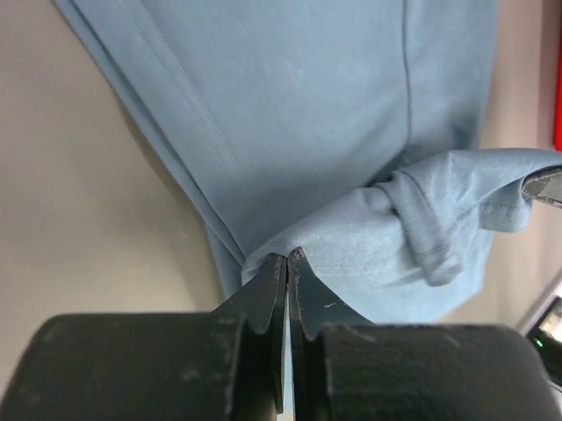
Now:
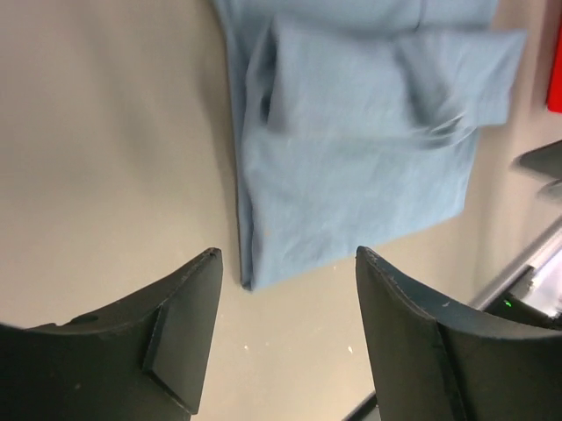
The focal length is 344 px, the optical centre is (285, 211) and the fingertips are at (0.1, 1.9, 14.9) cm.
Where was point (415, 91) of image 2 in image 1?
[412, 243]
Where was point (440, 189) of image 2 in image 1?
[456, 283]
